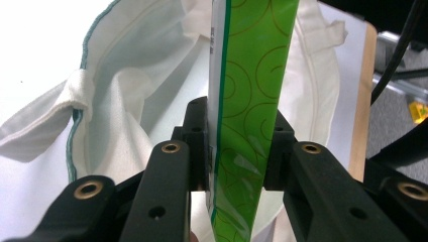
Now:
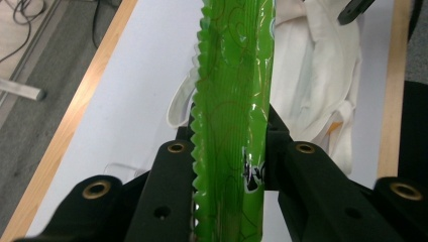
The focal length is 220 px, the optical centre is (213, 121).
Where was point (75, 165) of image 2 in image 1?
out of view
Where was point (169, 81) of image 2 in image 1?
[56, 65]
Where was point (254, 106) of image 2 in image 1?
moved
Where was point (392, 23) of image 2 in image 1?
[359, 81]
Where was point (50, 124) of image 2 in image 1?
out of view
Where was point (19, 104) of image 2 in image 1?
out of view
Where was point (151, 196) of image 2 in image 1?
on the gripper
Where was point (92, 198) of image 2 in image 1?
on the gripper
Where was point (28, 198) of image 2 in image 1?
out of view
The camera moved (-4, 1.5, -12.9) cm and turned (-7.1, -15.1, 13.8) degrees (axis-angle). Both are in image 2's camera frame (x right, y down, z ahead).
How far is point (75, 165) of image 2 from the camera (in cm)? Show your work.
Match in image 1: out of view, so can't triangulate
Estimated depth: about 38.8 cm
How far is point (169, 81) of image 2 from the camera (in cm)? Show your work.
Match in image 1: (56, 65)
Lens distortion: small
Without the rotation = (56, 65) rotated by (7.1, 15.1, -13.8) degrees = (118, 74)
Shift in x = 118 - 169 = -51 px
Pixels from centre = 118 - 213 = -95 px
Depth = (focal length * move right - pixels from centre * move ahead) / shift = (220 * (-4) - (-95) * (-12.9)) / (-51) = (-880 - 1225.5) / (-51) = -2105.5 / (-51) = 41.3 cm
